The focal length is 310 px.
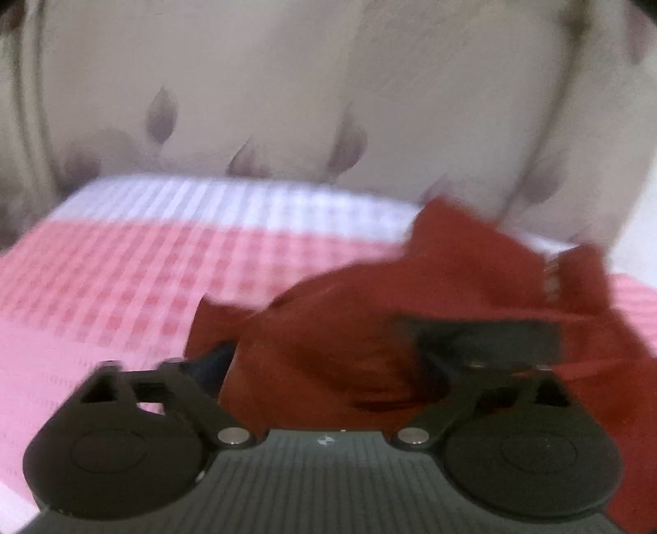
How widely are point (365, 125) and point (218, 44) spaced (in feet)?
0.651

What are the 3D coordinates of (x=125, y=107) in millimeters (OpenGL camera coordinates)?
(-269, 229, -305)

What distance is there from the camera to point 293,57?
0.268m

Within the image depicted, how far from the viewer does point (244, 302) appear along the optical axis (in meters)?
0.228

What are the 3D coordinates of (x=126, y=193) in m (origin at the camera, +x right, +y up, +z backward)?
(-0.262, 0.110, -0.336)

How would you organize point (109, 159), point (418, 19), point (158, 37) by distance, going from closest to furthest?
point (418, 19) < point (158, 37) < point (109, 159)

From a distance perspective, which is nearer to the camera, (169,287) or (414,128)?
(169,287)

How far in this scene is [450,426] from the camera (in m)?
0.063

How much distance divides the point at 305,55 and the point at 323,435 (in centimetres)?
33.6

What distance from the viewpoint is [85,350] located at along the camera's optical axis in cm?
16.9

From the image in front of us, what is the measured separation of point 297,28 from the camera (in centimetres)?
24.5

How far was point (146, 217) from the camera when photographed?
11.73 inches

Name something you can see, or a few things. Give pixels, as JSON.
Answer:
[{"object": "red jacket", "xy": [451, 263]}]

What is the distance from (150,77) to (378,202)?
0.339 meters

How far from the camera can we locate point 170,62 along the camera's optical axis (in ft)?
0.894

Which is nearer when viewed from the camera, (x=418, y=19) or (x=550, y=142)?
(x=418, y=19)

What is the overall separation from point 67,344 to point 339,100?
338mm

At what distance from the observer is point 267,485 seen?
0.046m
